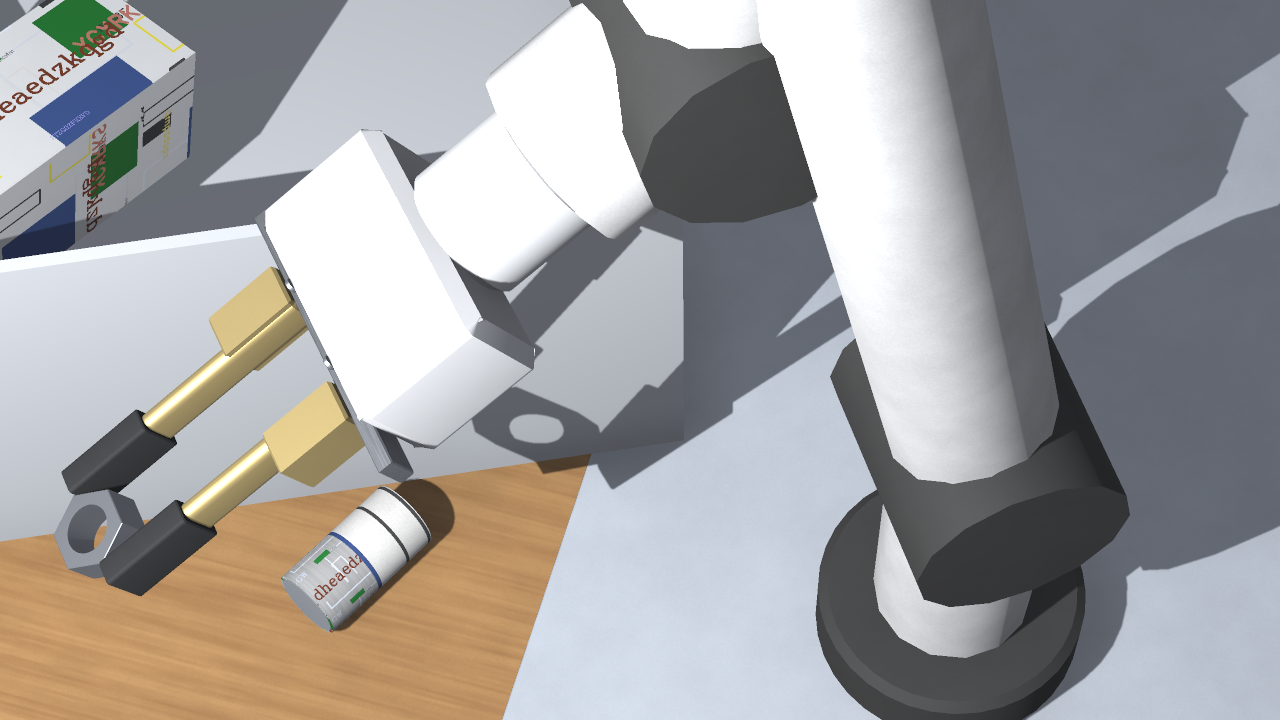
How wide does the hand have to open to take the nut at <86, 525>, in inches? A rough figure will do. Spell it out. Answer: one inch
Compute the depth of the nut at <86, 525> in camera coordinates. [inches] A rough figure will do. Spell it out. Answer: thirty-eight inches
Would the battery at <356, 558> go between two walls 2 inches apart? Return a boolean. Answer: true
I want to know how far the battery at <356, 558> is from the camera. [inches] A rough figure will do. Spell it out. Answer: fifty inches
